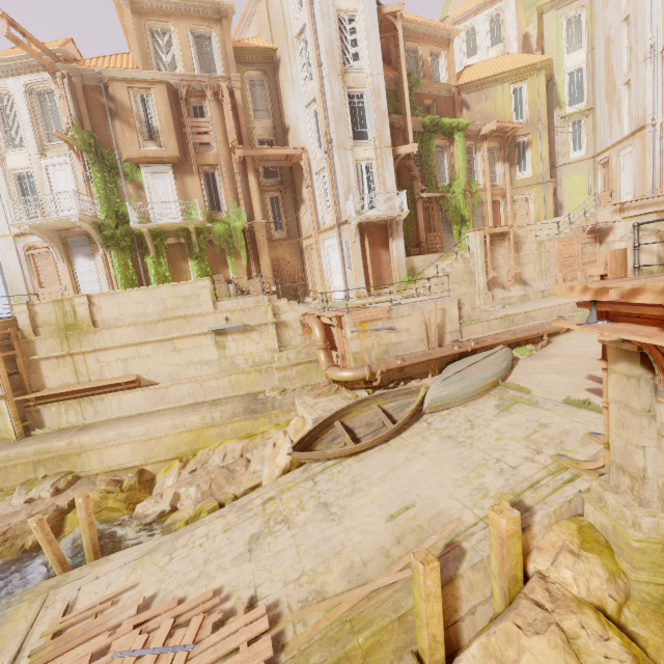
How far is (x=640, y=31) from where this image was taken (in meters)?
20.7

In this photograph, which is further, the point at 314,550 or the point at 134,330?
the point at 134,330

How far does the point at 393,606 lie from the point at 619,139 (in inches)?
1269

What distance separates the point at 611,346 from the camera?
20.0 feet

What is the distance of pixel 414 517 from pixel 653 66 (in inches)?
1171

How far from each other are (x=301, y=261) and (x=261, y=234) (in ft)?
12.0

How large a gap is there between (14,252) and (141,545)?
1792 cm

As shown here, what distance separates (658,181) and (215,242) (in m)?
28.2

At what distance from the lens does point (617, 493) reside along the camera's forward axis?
6.34 m

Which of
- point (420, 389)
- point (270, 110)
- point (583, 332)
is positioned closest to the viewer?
point (420, 389)

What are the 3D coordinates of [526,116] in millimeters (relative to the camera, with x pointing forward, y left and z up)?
(25547, -14969, 16566)

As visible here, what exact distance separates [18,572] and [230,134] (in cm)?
2125

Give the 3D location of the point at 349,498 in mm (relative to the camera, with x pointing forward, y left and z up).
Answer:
(9289, -479, -4659)

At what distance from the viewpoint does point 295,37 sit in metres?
19.9

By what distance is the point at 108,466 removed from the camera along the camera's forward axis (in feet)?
44.2

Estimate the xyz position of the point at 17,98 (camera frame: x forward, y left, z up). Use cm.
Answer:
(1744, 1654, 1229)

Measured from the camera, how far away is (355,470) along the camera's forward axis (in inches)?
409

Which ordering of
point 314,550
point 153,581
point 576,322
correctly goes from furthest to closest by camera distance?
1. point 153,581
2. point 314,550
3. point 576,322

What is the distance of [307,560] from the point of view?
25.4 feet

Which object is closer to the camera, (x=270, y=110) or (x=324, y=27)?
(x=324, y=27)

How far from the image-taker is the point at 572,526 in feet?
22.5

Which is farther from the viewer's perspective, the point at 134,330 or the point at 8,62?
the point at 8,62

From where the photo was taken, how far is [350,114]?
61.7ft
